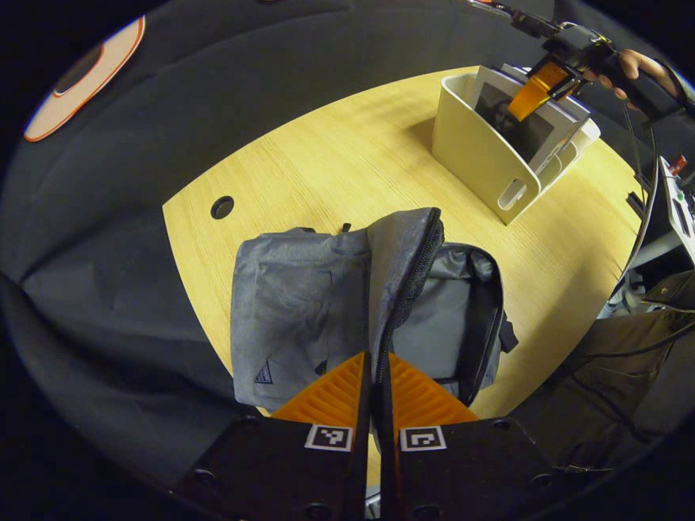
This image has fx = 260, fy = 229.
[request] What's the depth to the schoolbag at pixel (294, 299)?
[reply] 34.2 cm.
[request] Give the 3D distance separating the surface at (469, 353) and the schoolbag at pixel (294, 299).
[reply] 26.0 cm.
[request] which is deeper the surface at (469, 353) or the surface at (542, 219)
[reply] The surface at (542, 219).
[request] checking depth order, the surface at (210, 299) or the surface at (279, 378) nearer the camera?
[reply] The surface at (279, 378).
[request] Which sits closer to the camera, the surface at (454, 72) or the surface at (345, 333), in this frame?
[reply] The surface at (345, 333).
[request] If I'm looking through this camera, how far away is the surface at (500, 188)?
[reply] 34.6 cm.
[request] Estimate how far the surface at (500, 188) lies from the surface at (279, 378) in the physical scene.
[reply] 46.4 cm.
